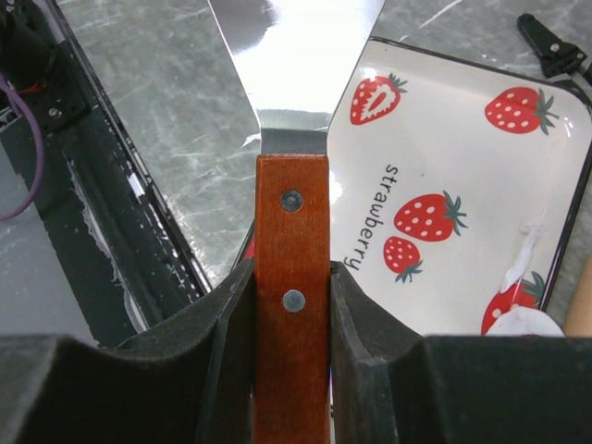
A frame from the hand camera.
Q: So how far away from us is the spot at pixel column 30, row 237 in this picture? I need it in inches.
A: around 17.9 in
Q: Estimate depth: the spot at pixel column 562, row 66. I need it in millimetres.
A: around 375 mm
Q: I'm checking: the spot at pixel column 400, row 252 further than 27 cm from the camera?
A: yes
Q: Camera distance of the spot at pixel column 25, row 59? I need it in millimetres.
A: around 458 mm
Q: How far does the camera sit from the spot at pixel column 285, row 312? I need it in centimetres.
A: around 12.1 cm
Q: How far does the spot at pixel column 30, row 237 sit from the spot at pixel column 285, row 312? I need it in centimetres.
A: around 44.6 cm
